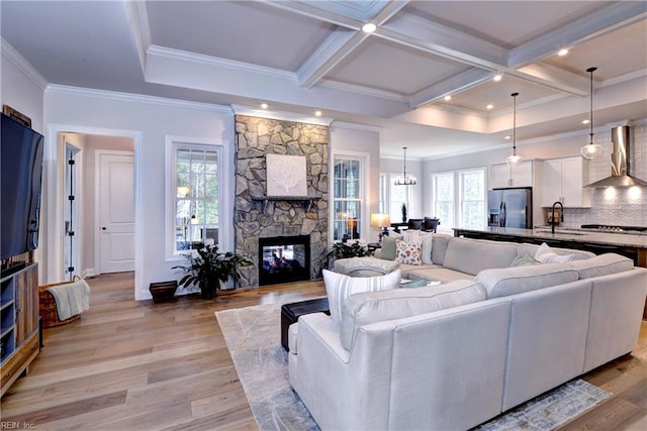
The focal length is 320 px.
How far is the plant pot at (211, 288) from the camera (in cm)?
443.6
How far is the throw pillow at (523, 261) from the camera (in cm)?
309.8
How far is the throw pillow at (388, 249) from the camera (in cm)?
458.2
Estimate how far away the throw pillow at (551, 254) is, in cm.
292.8
